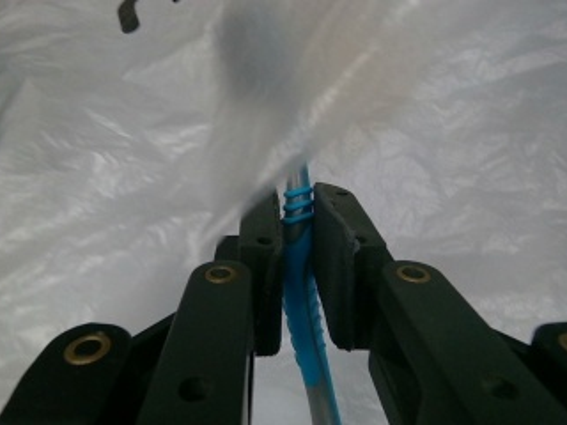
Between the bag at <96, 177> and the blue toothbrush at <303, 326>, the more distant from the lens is the bag.
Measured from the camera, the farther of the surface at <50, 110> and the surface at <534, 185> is the surface at <50, 110>.
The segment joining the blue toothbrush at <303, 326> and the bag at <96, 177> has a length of 170 mm.
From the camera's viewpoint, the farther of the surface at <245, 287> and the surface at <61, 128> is the surface at <61, 128>.
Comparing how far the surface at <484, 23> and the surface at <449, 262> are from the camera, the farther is the surface at <484, 23>.
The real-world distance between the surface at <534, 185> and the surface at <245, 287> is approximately 178 mm.
